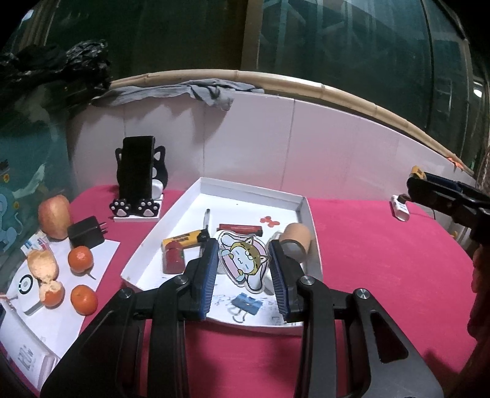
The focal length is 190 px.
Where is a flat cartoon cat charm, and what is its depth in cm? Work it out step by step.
Location: (243, 262)
Endpoints: (237, 286), (245, 234)
Apparent span = √((245 − 237)² + (286 − 234)²) = 53 px
Real span ≈ 3.3 cm
Depth = focal length × real span ÷ apparent span = 190 × 3.3 ÷ 53 = 11.8 cm
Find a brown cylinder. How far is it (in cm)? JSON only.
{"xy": [296, 242], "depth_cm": 26.8}
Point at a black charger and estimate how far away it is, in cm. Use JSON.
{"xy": [86, 236], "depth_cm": 23.0}
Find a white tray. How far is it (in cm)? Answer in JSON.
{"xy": [313, 228], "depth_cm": 31.6}
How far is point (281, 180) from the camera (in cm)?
46.5
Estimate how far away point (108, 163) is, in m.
0.390
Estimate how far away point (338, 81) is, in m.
0.524
